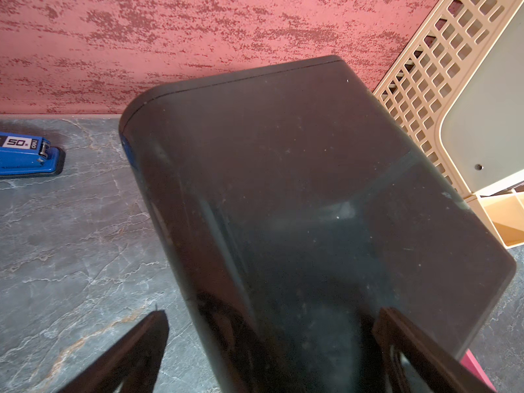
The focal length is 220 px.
The tool-frame vertical offset from the gripper line to the blue stapler comes out to 1.9cm up.
The forward offset of the blue stapler from the gripper's fingertips along the gripper's pointing direction is 16.5cm.
